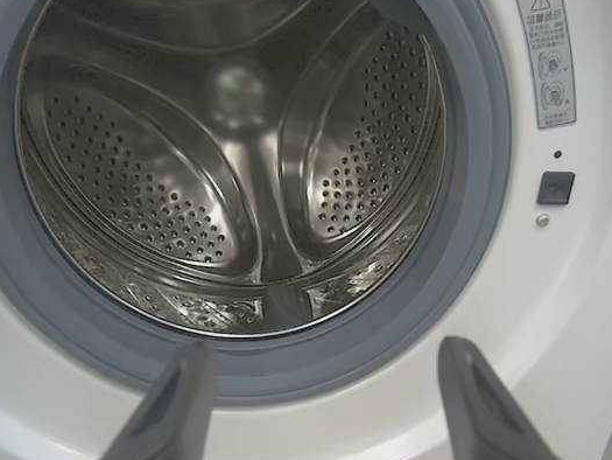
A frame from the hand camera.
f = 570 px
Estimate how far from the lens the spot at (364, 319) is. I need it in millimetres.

445 mm

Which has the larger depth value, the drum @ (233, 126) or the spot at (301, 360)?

the drum @ (233, 126)

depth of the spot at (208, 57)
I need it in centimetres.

68.9 cm

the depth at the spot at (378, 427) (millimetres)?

450 mm

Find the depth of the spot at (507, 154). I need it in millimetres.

378 mm

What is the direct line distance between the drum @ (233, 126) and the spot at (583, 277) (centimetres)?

46.2 cm

